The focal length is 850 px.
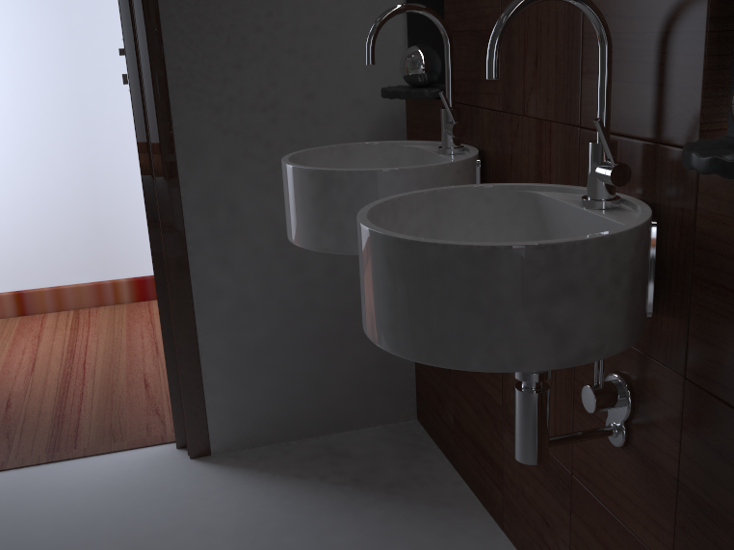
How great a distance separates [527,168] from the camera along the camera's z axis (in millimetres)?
1600

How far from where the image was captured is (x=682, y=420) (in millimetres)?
1203

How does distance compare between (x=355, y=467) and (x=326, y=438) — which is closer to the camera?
(x=355, y=467)

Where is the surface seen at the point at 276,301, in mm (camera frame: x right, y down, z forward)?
(-244, 73, 2326)

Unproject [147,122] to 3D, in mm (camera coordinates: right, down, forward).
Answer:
(-536, -372, 2121)

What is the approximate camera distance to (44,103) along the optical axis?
3.52 meters

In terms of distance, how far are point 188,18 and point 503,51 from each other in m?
0.84

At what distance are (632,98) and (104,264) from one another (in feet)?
9.66

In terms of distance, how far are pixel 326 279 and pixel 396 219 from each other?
1014mm

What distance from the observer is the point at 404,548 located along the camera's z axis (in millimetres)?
1909

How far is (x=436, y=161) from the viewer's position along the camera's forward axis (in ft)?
6.06

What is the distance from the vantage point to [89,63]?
3525 mm

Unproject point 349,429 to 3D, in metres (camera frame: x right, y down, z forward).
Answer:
(-0.05, 0.45, 2.48)

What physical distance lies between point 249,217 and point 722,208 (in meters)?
1.40

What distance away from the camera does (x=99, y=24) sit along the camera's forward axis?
11.5ft

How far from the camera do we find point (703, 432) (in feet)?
3.79

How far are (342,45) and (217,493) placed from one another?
1.19 metres

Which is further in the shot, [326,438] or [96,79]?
[96,79]

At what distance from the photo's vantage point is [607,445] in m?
1.42

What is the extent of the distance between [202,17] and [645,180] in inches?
50.3

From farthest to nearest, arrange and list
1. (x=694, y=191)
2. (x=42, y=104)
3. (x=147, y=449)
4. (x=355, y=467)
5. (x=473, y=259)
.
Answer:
(x=42, y=104) > (x=147, y=449) > (x=355, y=467) > (x=694, y=191) > (x=473, y=259)

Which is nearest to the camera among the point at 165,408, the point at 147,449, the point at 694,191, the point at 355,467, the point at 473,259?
the point at 473,259

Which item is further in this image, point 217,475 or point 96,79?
point 96,79
